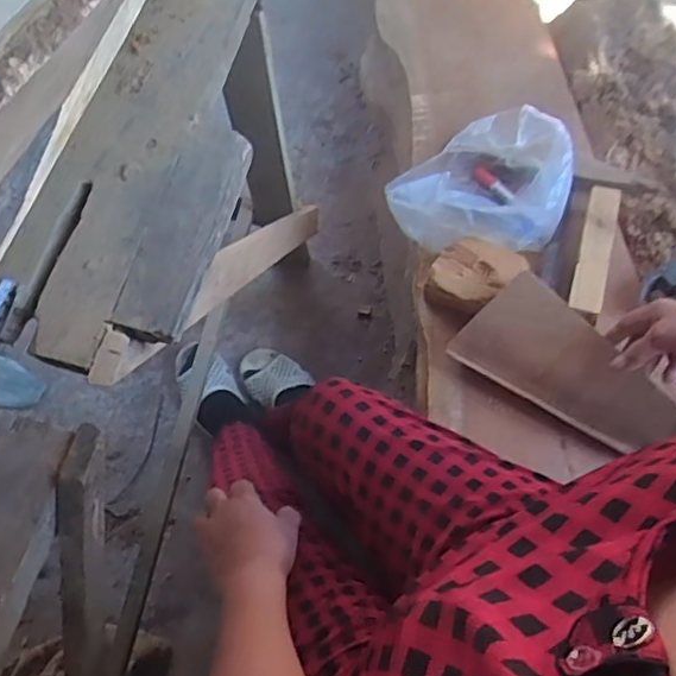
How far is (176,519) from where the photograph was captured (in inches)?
41.61

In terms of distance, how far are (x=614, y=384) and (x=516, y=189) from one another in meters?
0.342

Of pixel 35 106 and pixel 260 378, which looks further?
pixel 260 378

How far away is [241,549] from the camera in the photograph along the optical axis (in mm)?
536

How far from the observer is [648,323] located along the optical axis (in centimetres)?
70.4

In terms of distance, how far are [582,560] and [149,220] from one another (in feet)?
1.316

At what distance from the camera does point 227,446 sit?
90.7cm

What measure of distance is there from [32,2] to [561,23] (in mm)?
1191

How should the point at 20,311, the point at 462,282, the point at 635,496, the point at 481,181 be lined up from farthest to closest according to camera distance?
1. the point at 481,181
2. the point at 462,282
3. the point at 20,311
4. the point at 635,496

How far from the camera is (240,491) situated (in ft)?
1.986

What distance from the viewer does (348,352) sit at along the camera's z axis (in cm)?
116.8

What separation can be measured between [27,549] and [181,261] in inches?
8.83

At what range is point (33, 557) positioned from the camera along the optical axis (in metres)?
0.428

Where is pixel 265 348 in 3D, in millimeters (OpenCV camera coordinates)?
(-126, 19, 1156)

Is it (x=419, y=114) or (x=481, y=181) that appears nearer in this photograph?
(x=481, y=181)

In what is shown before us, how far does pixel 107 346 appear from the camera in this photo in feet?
1.587

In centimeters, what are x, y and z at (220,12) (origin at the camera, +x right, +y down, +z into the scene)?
(-11.3, -31.3, 63.5)

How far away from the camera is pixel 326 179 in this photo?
1.362 m

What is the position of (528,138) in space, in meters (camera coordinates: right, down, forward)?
(0.242, -0.254, 0.841)

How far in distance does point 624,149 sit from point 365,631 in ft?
2.723

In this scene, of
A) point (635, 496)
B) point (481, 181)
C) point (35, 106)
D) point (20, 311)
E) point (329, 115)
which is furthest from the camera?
point (329, 115)

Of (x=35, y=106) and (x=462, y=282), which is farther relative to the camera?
(x=462, y=282)

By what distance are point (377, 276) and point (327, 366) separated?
0.205 m
